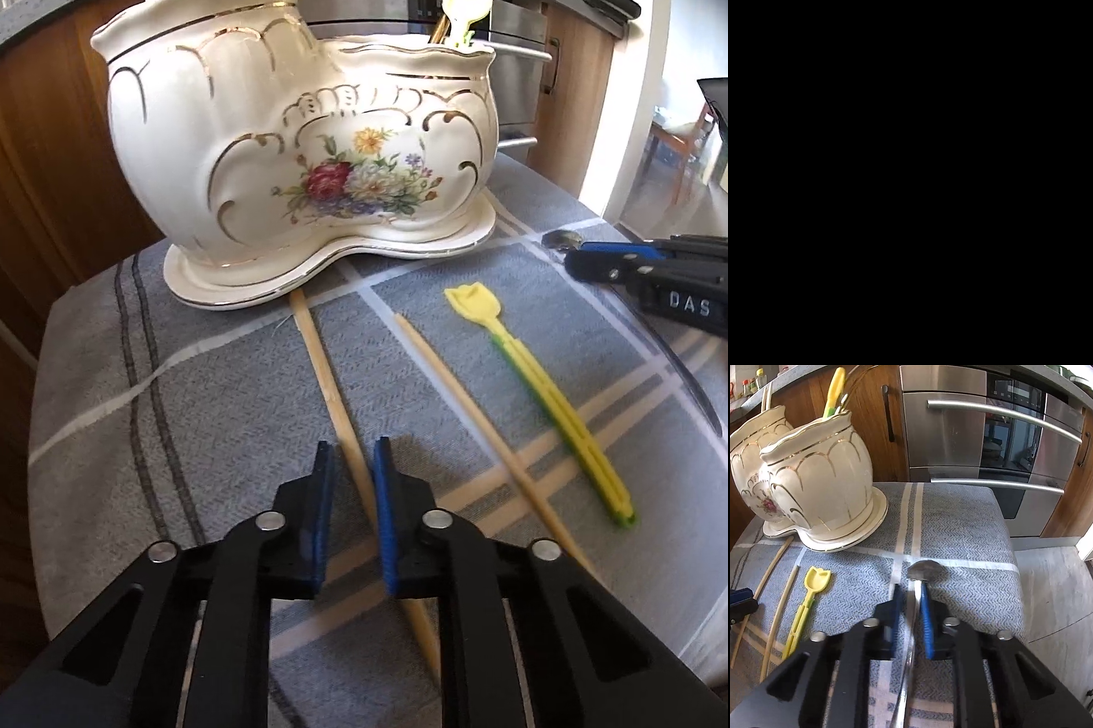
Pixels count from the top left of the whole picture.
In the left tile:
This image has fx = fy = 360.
Measured from the camera, the outer chopstick near column 324, row 377 is 6 inches away.
Out of the small cloth near column 135, row 388 and the spot at column 451, row 559, the one further from the camera is the small cloth near column 135, row 388.
The camera's distance to the spot at column 151, row 369 is greater than its distance to the spot at column 291, row 458 by 1 inch.
In this image, the depth of the spot at column 475, row 642 is roughly 2 inches.
